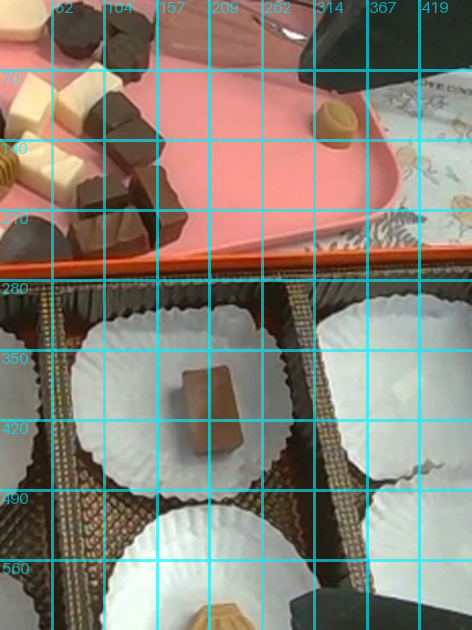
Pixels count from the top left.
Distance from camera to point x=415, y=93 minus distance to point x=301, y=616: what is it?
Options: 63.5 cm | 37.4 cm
37.4 cm

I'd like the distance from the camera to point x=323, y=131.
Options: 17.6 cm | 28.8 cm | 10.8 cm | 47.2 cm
47.2 cm

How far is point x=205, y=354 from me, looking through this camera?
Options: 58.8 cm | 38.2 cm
38.2 cm

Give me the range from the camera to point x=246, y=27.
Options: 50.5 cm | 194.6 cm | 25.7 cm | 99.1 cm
50.5 cm

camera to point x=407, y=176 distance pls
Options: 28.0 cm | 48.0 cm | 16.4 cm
48.0 cm

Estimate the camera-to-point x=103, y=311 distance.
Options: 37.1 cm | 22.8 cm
37.1 cm

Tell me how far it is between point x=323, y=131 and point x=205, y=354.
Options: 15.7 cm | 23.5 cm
15.7 cm

